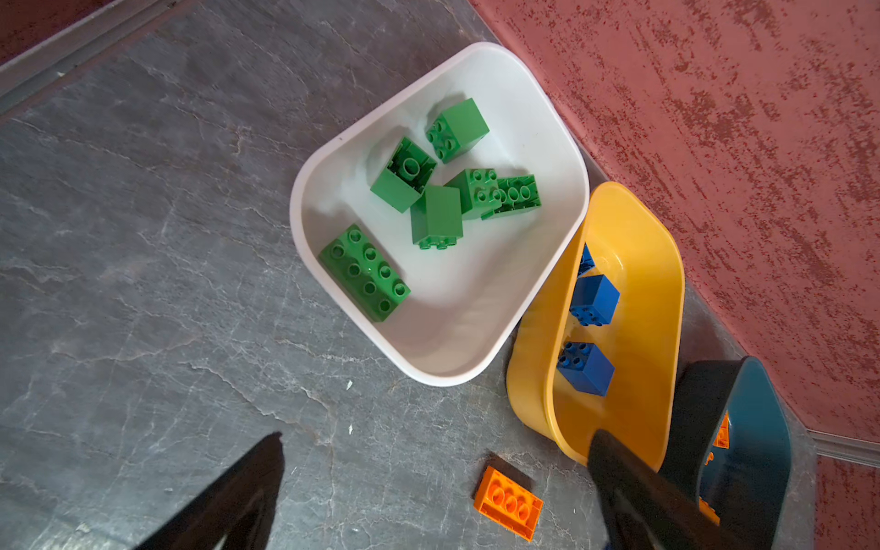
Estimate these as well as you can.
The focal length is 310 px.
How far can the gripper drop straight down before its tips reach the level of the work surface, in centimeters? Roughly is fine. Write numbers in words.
Fifteen centimetres
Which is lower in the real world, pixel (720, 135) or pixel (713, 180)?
Pixel (713, 180)
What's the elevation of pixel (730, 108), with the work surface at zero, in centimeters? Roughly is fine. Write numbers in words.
Twelve centimetres
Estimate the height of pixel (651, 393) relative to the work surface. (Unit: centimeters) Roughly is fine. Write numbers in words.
Five centimetres
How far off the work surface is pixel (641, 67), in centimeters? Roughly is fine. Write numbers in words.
Eight centimetres
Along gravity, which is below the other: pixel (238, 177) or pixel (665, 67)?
Pixel (238, 177)
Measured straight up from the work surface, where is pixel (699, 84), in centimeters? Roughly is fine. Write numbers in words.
Eleven centimetres
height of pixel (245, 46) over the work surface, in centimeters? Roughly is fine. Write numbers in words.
Zero centimetres
